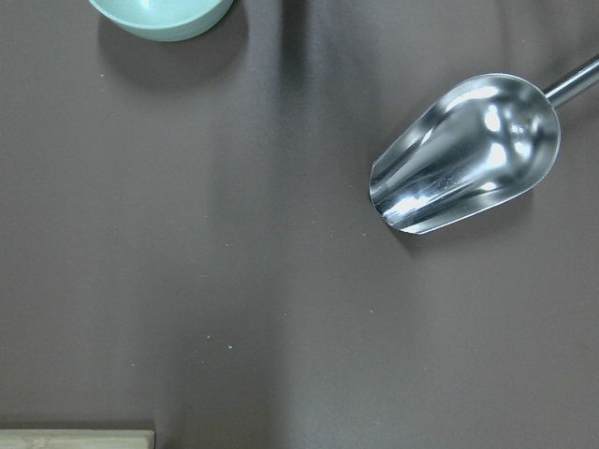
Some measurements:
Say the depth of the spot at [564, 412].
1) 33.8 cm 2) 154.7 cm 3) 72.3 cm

1

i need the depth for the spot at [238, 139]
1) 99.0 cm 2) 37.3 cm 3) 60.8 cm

2

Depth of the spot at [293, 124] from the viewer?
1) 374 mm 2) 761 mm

1

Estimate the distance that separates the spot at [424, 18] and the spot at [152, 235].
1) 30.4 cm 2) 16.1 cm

1

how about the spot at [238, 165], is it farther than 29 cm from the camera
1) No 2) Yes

2

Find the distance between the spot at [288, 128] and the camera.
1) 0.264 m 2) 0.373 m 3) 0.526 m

2

